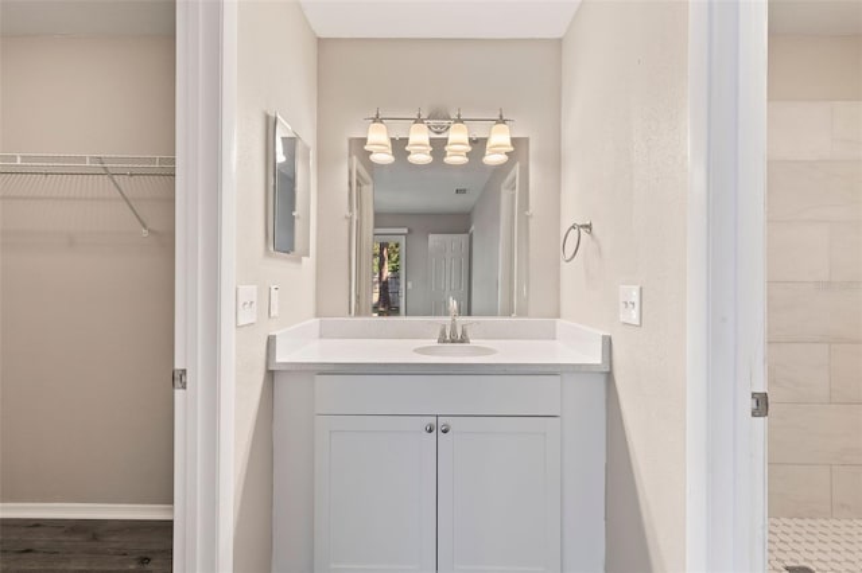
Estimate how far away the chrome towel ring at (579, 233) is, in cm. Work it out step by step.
Endpoints: (590, 221), (563, 261)
Physical size: about 18.6 cm
Apparent size = sqrt((590 - 563)^2 + (261 - 221)^2) = 48 px
Focal length: about 510 px
Distance from the camera = focal length * physical size / apparent size = 510 * 18.6 / 48 = 197.6 cm
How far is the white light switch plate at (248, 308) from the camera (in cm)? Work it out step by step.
Endpoints: (246, 285), (246, 325)
Physical size: about 11.8 cm
Apparent size = 325 - 285 = 40 px
Distance from the camera = focal length * physical size / apparent size = 510 * 11.8 / 40 = 150.4 cm
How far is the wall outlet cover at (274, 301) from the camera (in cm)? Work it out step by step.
Endpoints: (274, 285), (273, 318)
Physical size: about 11.3 cm
Apparent size = sqrt((274 - 273)^2 + (318 - 285)^2) = 33 px
Distance from the camera = focal length * physical size / apparent size = 510 * 11.3 / 33 = 174.6 cm
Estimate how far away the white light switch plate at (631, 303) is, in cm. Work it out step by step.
Endpoints: (630, 285), (630, 325)
Physical size: about 11.8 cm
Apparent size = 325 - 285 = 40 px
Distance from the camera = focal length * physical size / apparent size = 510 * 11.8 / 40 = 150.4 cm
